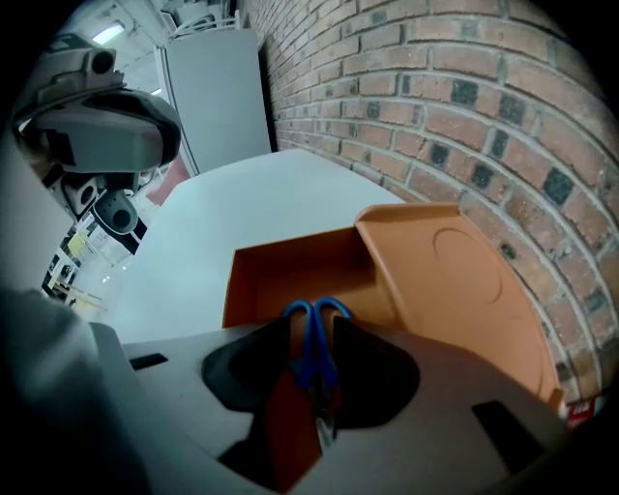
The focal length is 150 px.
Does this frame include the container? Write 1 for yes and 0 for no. 1
